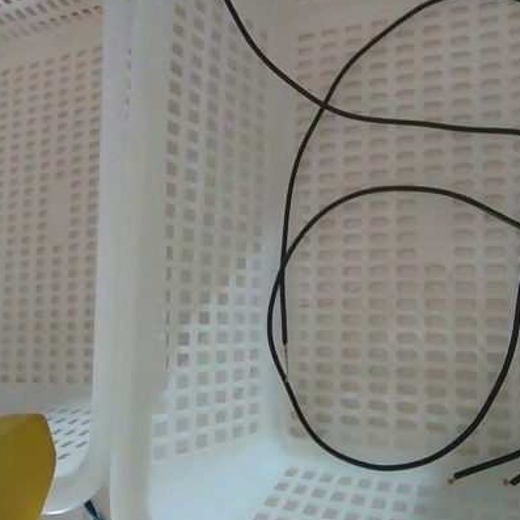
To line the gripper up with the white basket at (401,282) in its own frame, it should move 2.2 in right and 2.8 in down.
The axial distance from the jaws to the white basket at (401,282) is 7.3 in.
